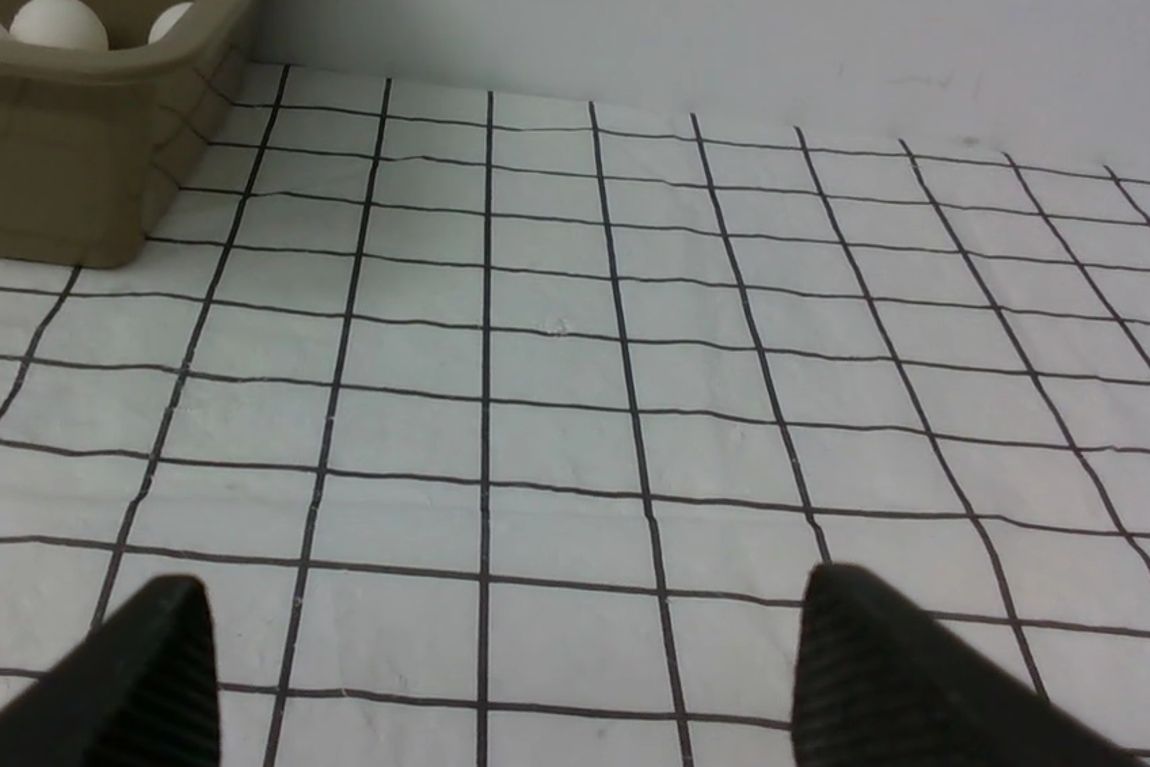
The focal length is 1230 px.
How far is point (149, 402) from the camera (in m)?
0.377
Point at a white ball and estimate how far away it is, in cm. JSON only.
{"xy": [54, 22], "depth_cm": 51.9}
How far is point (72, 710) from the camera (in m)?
0.089
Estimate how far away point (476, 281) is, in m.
0.449
